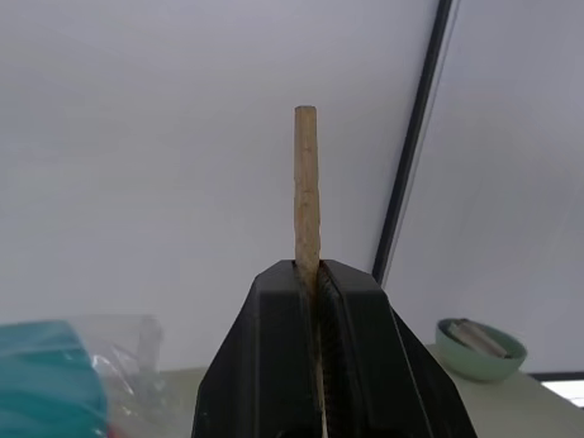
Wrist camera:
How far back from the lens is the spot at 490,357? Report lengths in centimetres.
The depth is 78.6 centimetres.

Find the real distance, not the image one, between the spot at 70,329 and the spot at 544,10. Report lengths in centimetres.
About 80.8 centimetres.

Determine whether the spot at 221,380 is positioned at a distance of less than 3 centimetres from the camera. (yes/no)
no

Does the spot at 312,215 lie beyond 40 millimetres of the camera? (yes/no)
yes

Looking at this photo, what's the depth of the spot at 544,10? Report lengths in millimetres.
About 796 millimetres.

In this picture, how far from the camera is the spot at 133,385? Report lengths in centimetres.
It's about 48.2 centimetres away.

